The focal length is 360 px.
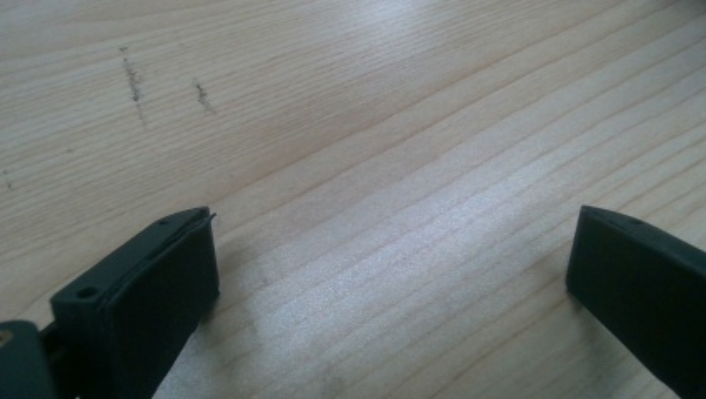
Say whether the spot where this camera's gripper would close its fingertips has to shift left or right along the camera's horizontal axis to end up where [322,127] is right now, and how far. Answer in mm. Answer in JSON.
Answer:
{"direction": "left", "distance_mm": 20}

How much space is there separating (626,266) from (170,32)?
0.164 meters

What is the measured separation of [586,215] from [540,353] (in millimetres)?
37

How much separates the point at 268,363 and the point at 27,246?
0.078 meters

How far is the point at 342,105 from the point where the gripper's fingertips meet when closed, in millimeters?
43

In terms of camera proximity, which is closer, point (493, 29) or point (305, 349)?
point (305, 349)

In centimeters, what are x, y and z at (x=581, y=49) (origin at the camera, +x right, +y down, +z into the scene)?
(8.6, -5.7, 13.5)

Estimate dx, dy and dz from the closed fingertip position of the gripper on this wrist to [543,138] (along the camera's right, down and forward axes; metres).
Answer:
(0.052, -0.027, 0.004)

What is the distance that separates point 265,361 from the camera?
89 mm

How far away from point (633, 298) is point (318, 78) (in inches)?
4.29

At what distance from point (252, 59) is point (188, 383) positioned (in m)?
0.108

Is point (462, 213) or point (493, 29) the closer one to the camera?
point (462, 213)

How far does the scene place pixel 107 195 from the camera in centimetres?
10.9

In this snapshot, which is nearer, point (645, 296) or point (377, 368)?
point (645, 296)

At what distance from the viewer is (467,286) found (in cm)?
9.6

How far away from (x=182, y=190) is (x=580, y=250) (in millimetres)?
108

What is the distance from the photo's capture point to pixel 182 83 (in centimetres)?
12.9

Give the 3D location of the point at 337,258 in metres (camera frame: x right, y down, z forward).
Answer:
(-0.005, 0.016, 0.100)

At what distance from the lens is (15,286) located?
9.7cm

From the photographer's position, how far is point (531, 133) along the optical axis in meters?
0.118

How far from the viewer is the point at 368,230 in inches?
4.08

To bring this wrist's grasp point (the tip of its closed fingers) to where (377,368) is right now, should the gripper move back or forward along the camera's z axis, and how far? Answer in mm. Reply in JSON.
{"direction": "back", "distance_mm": 26}

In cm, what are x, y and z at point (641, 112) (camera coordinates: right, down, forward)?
(9.8, -3.0, 12.1)

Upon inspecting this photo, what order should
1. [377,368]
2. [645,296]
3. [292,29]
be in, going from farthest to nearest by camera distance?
1. [292,29]
2. [377,368]
3. [645,296]

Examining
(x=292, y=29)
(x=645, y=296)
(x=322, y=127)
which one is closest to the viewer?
(x=645, y=296)

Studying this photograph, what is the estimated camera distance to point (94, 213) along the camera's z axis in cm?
10.7

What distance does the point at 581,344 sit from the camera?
9.0 centimetres
